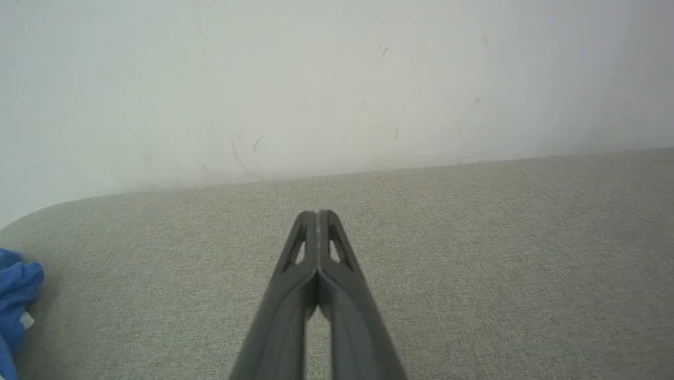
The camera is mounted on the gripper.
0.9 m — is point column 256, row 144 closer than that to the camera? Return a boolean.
True
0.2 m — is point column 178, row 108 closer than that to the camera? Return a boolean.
False
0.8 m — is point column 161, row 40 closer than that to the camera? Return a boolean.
True
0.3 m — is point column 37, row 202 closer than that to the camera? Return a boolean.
False
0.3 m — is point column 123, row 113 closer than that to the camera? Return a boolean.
False
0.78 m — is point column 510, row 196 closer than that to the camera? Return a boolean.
True
